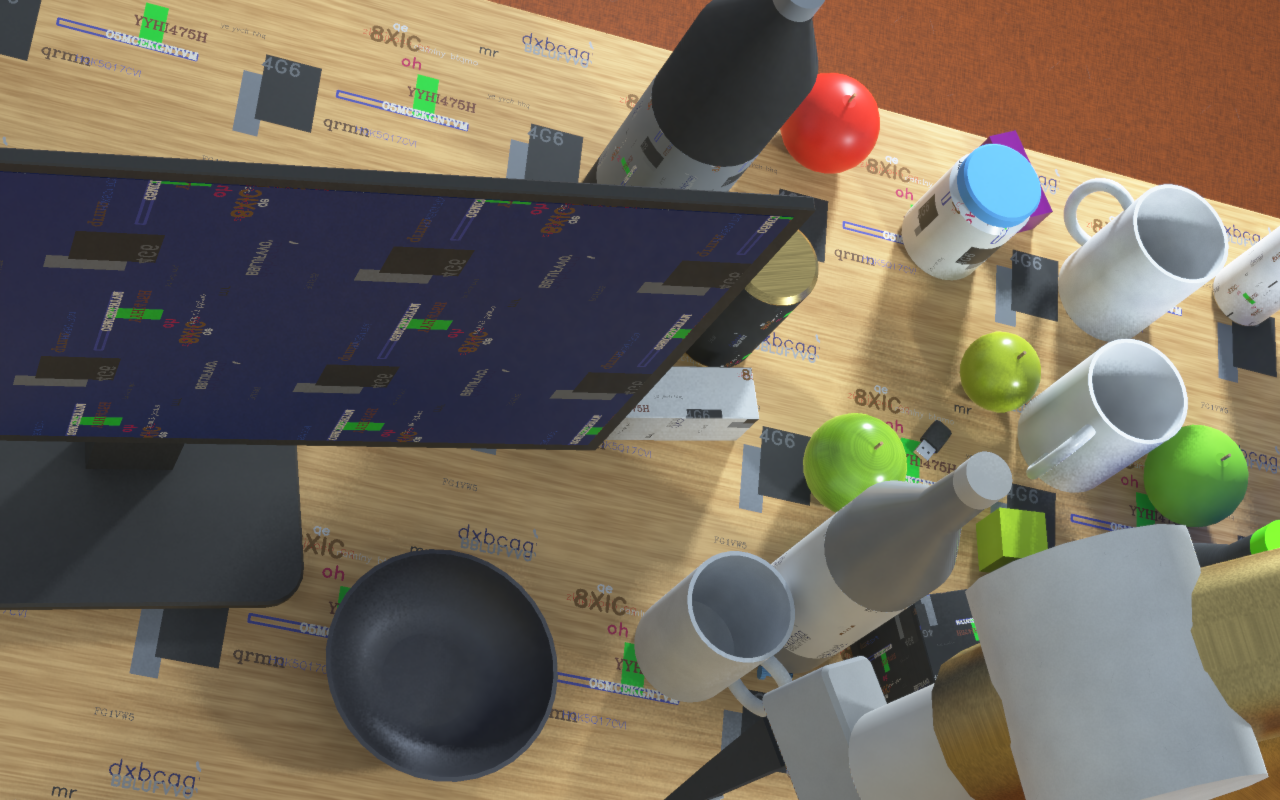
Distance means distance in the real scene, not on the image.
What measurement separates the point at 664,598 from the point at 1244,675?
63.6 cm

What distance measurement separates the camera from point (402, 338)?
49.90 inches

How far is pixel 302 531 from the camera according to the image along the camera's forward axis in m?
1.48

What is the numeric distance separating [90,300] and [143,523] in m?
0.29

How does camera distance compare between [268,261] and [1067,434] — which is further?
[1067,434]

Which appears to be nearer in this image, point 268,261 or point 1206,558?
point 268,261

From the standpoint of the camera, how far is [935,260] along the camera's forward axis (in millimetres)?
1704

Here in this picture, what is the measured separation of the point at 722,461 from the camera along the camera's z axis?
160.7cm

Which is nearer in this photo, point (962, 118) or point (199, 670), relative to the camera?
point (199, 670)

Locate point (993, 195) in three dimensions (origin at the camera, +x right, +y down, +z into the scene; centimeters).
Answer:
(25.7, -14.9, 164.3)

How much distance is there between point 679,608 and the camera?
4.774 feet

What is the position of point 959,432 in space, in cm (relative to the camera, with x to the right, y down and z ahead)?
(23.8, 2.4, 168.5)

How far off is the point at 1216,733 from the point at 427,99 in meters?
0.90

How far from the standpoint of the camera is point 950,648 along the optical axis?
1.50 meters

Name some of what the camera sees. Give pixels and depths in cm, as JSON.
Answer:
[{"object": "bowl", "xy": [441, 665], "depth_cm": 147.4}, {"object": "mug", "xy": [1078, 427], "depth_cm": 162.9}]

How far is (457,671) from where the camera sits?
1.48 meters

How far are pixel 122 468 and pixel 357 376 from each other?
21.8 cm

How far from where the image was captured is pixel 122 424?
134.4 centimetres
